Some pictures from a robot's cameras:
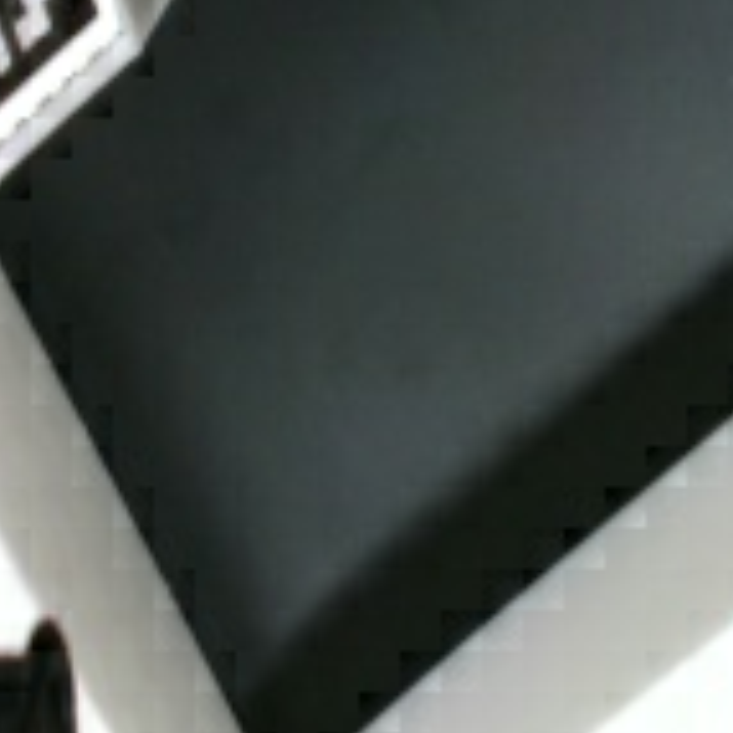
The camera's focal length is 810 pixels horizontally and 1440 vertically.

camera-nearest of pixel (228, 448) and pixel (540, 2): pixel (540, 2)
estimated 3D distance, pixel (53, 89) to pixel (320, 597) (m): 0.089
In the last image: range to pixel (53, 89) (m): 0.125
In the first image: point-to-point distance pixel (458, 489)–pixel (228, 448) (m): 0.050
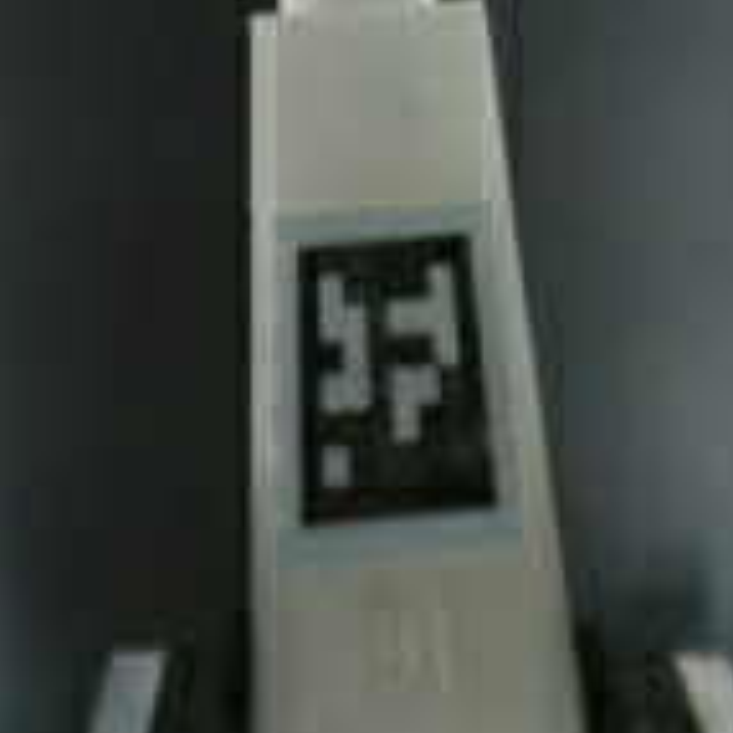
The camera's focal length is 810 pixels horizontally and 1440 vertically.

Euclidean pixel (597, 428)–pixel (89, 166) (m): 0.202
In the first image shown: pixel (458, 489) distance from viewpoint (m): 0.176
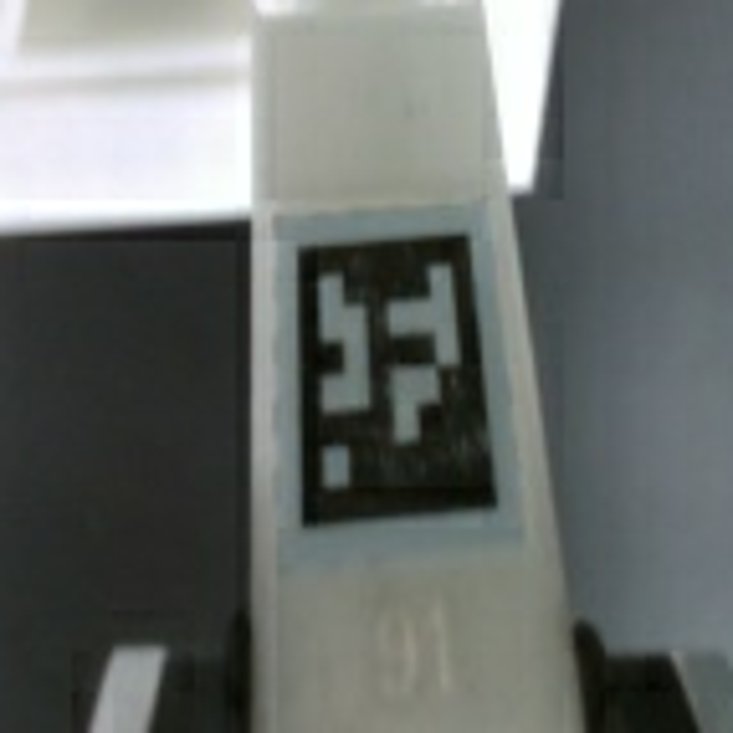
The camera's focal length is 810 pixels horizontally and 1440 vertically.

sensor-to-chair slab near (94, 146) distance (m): 0.159
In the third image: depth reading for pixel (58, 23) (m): 0.151
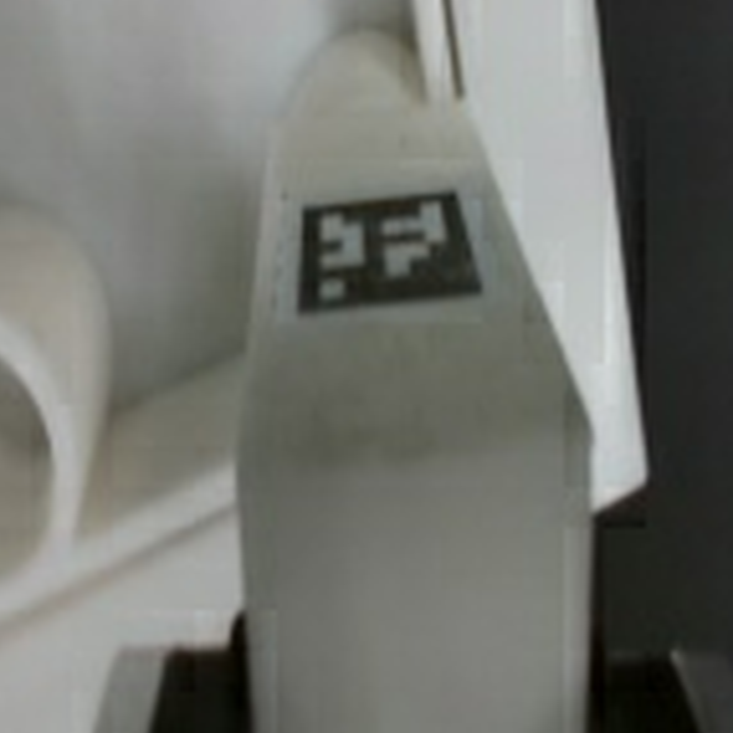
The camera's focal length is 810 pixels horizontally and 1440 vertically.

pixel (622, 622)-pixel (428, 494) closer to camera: pixel (428, 494)
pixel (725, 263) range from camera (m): 0.163
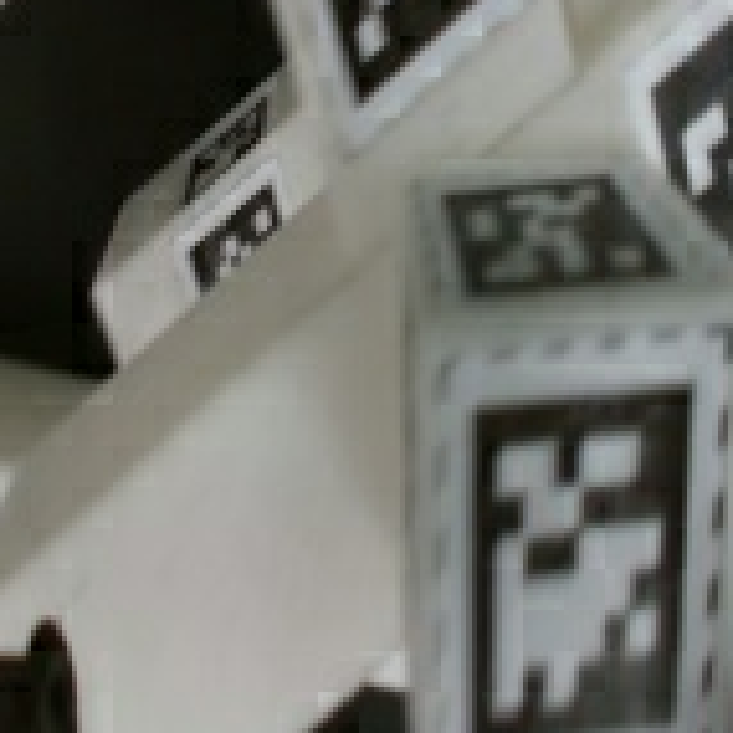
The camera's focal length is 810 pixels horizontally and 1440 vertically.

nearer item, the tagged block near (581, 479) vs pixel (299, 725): tagged block near (581, 479)
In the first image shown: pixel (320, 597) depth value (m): 0.185
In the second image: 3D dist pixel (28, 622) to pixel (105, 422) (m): 0.100
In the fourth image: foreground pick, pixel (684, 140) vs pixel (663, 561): pixel (684, 140)
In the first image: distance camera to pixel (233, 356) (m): 0.170
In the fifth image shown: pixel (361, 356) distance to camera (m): 0.103
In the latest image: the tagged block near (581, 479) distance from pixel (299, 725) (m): 0.053
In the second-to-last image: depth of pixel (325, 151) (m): 0.102
